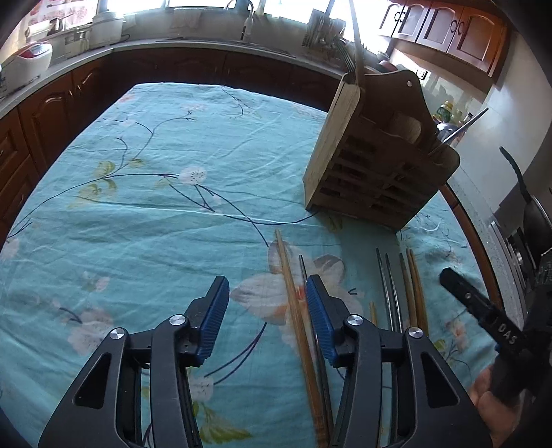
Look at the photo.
Which is nearer to the camera, would you say: the spot at (220,164) or the spot at (133,329)?
Answer:
I'd say the spot at (133,329).
Depth estimate for the spot at (164,254), please. I need it in millimetres.
Answer:
About 153 millimeters.
How far apart, point to point, are the spot at (164,254) and the spot at (133,329)? I need it in millimetres.
Answer:
I'd say 64 millimeters.
Need to know the nearer one: the spot at (122,185) or the spot at (336,338).
Answer:
The spot at (336,338) is nearer.
i need the depth for the spot at (324,250)
I need it in millimetres.
Answer:
Roughly 198 millimeters from the viewpoint.
i need the depth for the spot at (321,385)
I need it in millimetres.
Answer:
120 millimeters from the camera.
